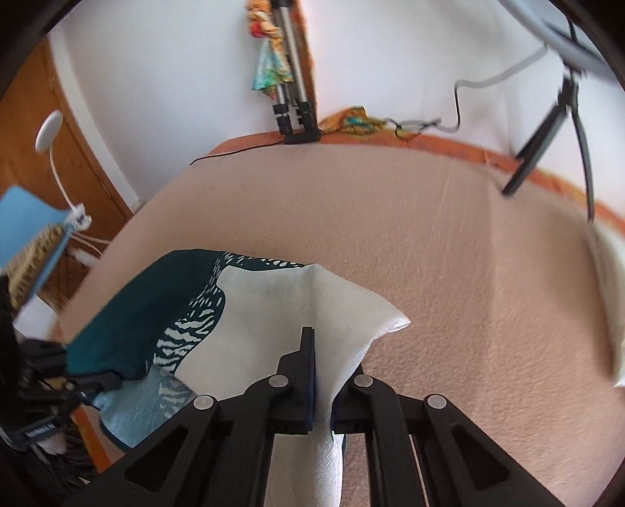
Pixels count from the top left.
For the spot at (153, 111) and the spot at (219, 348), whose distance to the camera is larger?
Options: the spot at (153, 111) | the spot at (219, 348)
the spot at (153, 111)
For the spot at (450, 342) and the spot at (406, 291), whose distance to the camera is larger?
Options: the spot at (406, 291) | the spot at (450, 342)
the spot at (406, 291)
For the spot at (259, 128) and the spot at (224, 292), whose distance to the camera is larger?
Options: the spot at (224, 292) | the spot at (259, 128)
the spot at (259, 128)
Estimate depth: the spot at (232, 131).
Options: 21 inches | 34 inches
21 inches
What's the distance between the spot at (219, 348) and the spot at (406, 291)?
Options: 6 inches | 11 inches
6 inches
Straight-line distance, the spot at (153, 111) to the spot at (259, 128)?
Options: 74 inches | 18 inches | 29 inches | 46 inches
18 inches
